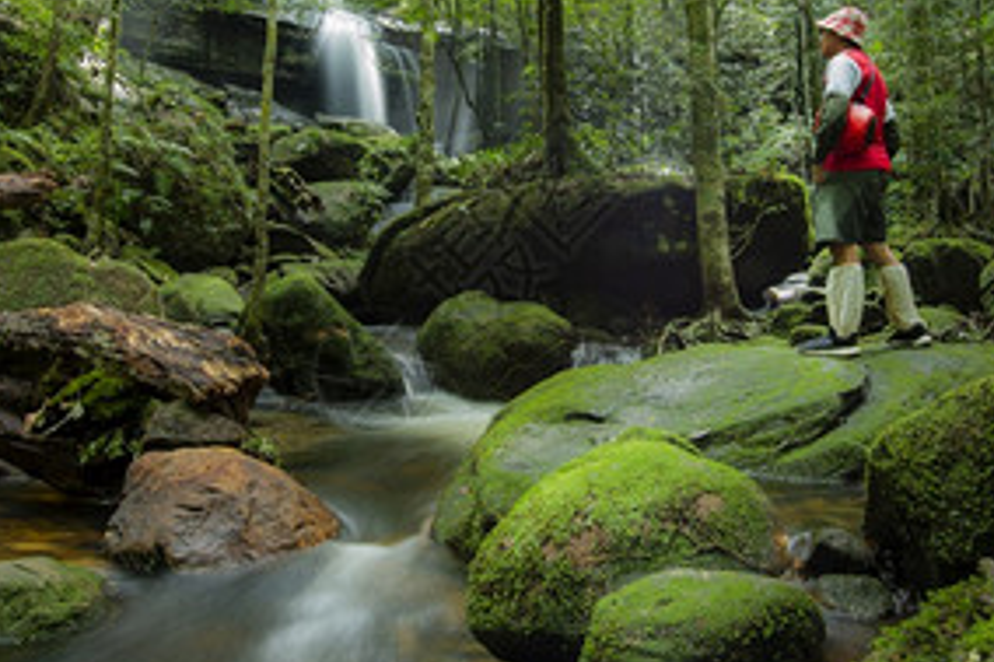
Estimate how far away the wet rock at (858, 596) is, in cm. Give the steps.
Endpoints: (815, 597), (894, 597)
True size ≈ 35.7 cm
Size in the image = 894 − 815 = 79 px
Focal length ≈ 780 px
Distance from the camera = focal length × true size / size in the image = 780 × 35.7 / 79 = 352.5 cm
